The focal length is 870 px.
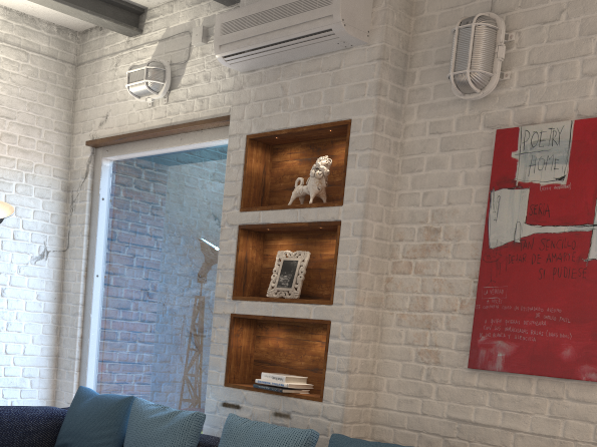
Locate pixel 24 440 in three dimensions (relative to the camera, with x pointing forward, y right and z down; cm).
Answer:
(455, -149, 115)

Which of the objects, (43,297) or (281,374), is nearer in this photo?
(281,374)

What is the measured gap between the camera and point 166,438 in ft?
13.2

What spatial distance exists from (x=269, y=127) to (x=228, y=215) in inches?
18.8

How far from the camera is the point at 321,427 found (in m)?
3.89

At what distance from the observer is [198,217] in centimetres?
516

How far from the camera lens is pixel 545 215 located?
3486 millimetres

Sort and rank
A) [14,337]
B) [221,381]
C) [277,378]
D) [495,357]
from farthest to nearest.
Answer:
[14,337] → [221,381] → [277,378] → [495,357]

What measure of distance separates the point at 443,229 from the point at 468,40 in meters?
0.73

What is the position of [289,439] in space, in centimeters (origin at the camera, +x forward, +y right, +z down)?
(351, -3, 87)

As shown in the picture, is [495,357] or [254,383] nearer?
[495,357]

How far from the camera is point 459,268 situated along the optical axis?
3.75m

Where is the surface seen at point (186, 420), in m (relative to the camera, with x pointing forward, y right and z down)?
(4.02, -0.52, 0.91)

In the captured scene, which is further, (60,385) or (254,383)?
(60,385)

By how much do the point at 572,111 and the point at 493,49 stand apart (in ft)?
1.37

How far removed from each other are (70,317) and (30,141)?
115 centimetres

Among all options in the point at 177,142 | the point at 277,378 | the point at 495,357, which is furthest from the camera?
the point at 177,142

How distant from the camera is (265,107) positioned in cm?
448

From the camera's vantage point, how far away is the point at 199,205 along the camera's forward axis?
517 centimetres

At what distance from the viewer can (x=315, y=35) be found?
160 inches

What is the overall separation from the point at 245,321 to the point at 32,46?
2.56 meters

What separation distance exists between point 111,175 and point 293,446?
2.90 metres

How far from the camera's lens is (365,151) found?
398 cm
